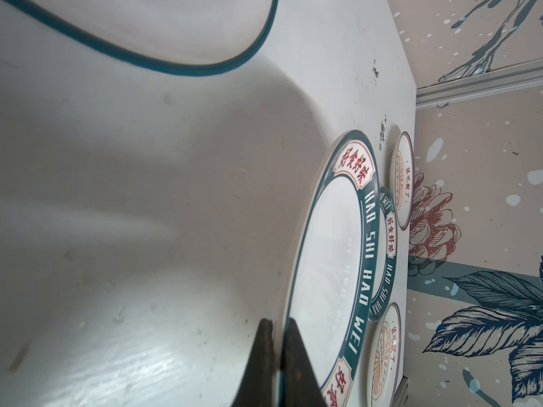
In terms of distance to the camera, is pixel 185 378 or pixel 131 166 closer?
pixel 131 166

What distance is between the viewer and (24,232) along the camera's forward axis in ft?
0.25

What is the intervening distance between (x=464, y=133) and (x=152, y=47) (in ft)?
2.43

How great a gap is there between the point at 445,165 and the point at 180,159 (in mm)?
709

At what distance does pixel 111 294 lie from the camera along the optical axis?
97 millimetres

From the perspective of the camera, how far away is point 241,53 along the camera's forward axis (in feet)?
0.39

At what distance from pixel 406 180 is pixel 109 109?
0.55 metres

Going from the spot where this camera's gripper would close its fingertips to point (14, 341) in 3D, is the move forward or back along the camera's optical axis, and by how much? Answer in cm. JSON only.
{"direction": "back", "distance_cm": 1.8}

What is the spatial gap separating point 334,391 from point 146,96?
8.11 inches

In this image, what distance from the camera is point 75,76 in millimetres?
84

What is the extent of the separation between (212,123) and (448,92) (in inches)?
28.99

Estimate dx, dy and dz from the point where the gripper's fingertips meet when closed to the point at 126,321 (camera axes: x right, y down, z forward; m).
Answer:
(-0.064, -0.001, 0.006)

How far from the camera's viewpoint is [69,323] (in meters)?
0.09

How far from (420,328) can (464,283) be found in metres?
0.16

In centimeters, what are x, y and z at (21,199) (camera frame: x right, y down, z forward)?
(-8.1, -0.1, 7.6)

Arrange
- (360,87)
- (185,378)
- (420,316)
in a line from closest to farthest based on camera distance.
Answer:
1. (185,378)
2. (360,87)
3. (420,316)

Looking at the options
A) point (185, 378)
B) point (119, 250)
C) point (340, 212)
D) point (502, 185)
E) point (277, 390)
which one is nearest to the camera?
point (277, 390)

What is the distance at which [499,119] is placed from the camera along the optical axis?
0.54 m

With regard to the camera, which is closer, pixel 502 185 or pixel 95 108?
pixel 95 108

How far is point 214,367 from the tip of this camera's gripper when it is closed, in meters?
0.07

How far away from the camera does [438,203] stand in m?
0.60

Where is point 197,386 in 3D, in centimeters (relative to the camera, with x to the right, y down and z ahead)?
(-4.1, 9.4, 13.0)

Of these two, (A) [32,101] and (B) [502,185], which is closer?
(A) [32,101]

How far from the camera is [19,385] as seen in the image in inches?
3.09

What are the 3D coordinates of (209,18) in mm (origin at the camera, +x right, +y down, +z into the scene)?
(-33, -92, 120)

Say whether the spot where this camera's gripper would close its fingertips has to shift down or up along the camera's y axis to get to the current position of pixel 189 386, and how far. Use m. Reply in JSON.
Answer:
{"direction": "down", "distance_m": 0.043}

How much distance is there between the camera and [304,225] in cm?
9.0
